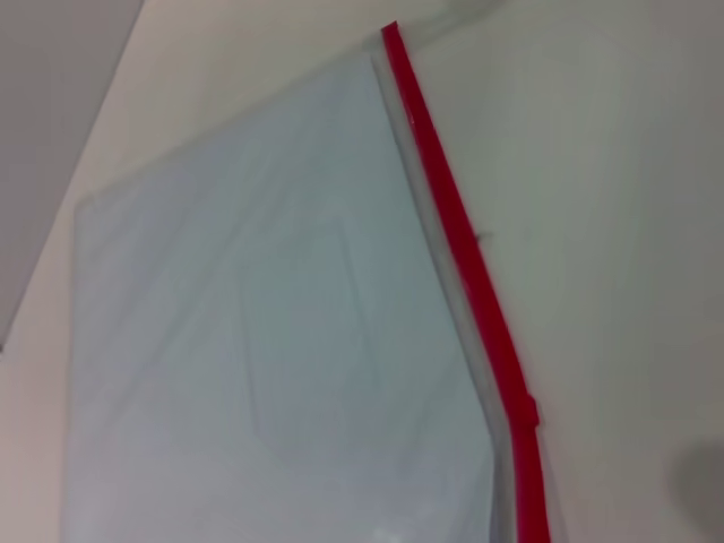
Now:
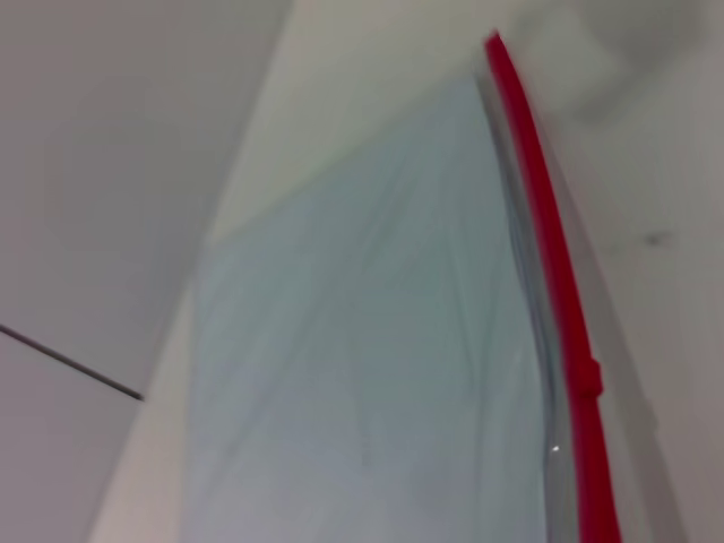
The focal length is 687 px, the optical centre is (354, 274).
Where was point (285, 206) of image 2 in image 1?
[157, 159]
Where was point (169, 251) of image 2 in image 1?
[33, 195]
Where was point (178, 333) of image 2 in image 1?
[43, 279]
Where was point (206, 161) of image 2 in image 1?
[72, 100]
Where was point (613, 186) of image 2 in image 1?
[456, 184]
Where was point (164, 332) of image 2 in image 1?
[29, 277]
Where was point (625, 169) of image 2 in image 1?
[466, 169]
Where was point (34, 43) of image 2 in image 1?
out of view
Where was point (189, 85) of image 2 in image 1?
[54, 19]
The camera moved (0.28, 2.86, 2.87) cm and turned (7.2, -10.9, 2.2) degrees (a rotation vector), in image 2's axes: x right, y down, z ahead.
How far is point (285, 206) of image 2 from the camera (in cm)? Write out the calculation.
Match in image 1: (157, 159)
Lens distortion: small
Corrected for the turn = (157, 159) rotated by (-7.2, 10.9, -2.2) degrees = (292, 254)
Shift in y = 254 - 206 = 48 px
Pixels from centre = 254 - 274 = -20 px
Depth = (focal length * move down - pixels from centre * move ahead) / shift = (687 * 2.86 - (-20) * 2.87) / 48 = (1964.82 - (-57.4)) / 48 = 2022.22 / 48 = 42.1 cm
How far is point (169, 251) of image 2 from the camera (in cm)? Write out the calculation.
Match in image 1: (33, 195)
Lens distortion: small
Corrected for the turn = (33, 195) rotated by (-7.2, 10.9, -2.2) degrees = (181, 293)
Shift in y = 293 - 251 = 42 px
Pixels from centre = 293 - 274 = 19 px
Depth = (focal length * move down - pixels from centre * move ahead) / shift = (687 * 2.86 - 19 * 2.87) / 42 = (1964.82 - 54.53) / 42 = 1910.29 / 42 = 45.5 cm
